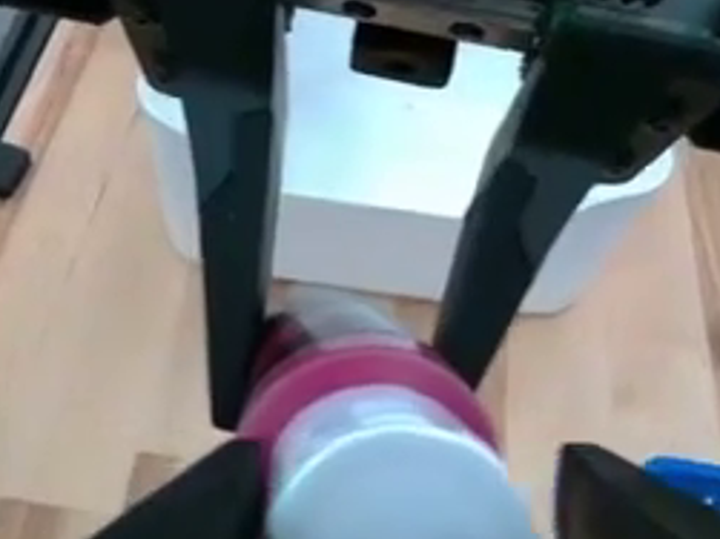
Question: distance the spot at pixel [259, 41] and the spot at pixel [173, 494]
Use inches. Number only.
Answer: 3.4

Question: distance the spot at pixel [93, 53] and the spot at pixel [388, 402]
Use inches. Number only.
Answer: 16.3

Question: distance the spot at pixel [81, 170] and the spot at pixel [21, 285]
Use inches. Number only.
Answer: 2.7

